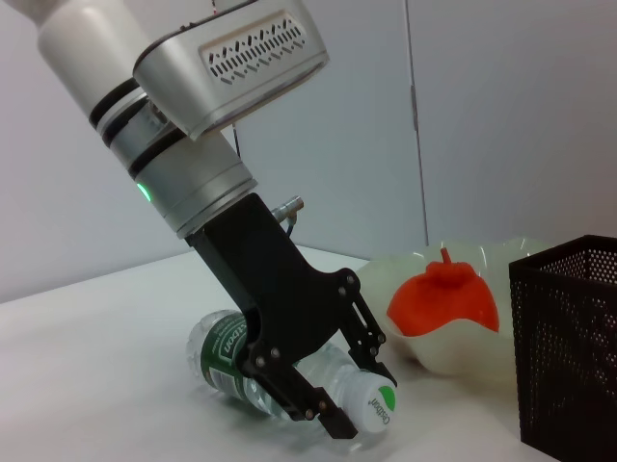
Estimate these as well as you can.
From where this photo was taken, how far away is the spot at 442,279?
Options: 25.7 centimetres | 44.5 centimetres | 132.8 centimetres | 76.8 centimetres

44.5 centimetres

What's the distance between the spot at 355,104 and the pale fruit plate at 463,351?
Options: 81.8 centimetres | 38.2 centimetres | 375.2 centimetres | 175.2 centimetres

38.2 centimetres

Ranking the cap at 375,405 and the pale fruit plate at 463,351 by distance from the camera, which comes out farther?
Options: the cap | the pale fruit plate

the pale fruit plate

Looking at this photo, is the orange at 443,299 or the spot at 355,104 farther from where the picture was taken?
Options: the spot at 355,104 | the orange at 443,299

the spot at 355,104

Which is the far one, the spot at 249,390 or the spot at 600,387?
Options: the spot at 249,390 | the spot at 600,387

the spot at 249,390

From the viewpoint of this shot, is the spot at 169,380 under 60 centimetres away?
Options: No | Yes

Yes

Using depth, how far is the cap at 375,405 from the spot at 442,279?
Options: 14.7 centimetres | 27.7 centimetres

14.7 centimetres

